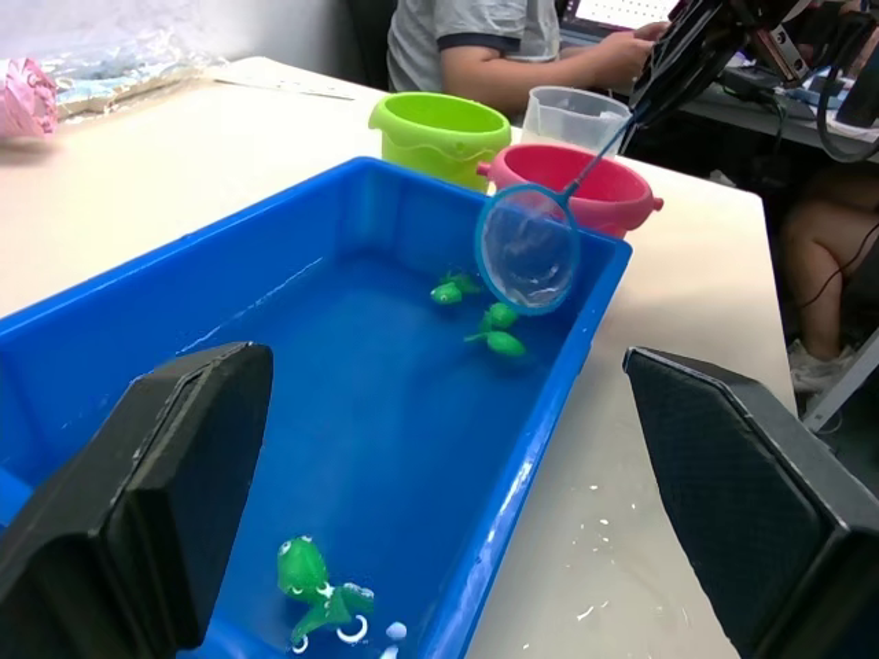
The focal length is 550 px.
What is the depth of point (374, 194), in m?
0.342
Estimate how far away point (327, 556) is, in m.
0.193
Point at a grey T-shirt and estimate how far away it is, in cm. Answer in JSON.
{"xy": [519, 28], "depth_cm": 83.6}
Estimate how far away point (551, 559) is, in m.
0.211
